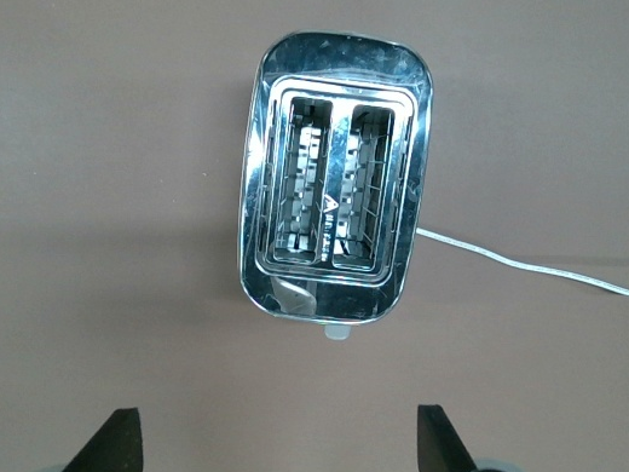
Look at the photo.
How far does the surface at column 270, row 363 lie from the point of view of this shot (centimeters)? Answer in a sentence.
In this image, the depth of the surface at column 270, row 363 is roughly 60.8 centimeters.
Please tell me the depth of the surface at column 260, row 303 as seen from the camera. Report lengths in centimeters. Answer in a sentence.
The camera is separated from the surface at column 260, row 303 by 41.5 centimeters.
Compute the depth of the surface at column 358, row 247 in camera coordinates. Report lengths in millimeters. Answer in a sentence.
From where the picture was taken, the surface at column 358, row 247 is about 485 millimeters away.
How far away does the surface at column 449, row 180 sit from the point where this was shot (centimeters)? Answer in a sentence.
From the viewpoint of this photo, the surface at column 449, row 180 is 57.6 centimeters away.
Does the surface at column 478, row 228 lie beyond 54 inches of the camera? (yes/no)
no
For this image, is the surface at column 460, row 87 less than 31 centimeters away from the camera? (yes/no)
no
